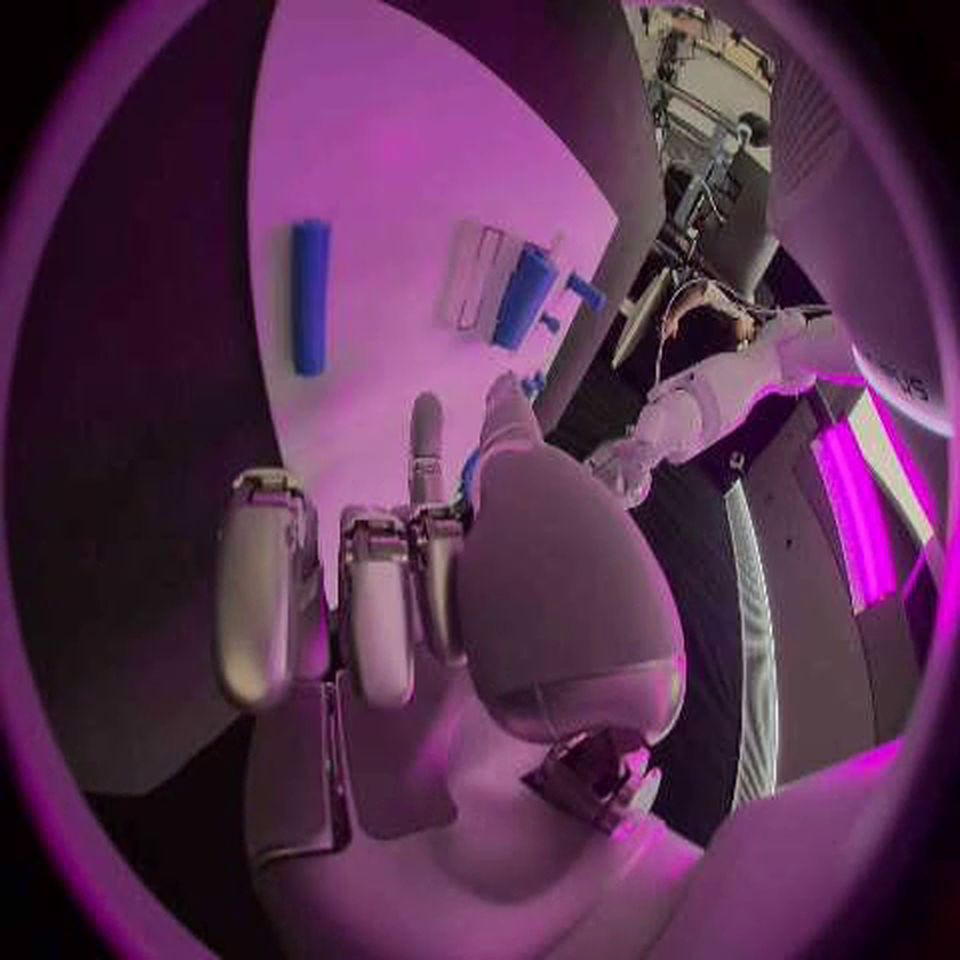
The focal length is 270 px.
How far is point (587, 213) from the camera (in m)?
0.200
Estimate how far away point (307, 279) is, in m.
0.073
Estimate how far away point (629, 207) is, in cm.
26.0
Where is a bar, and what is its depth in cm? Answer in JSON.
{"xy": [309, 295], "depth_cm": 7.6}
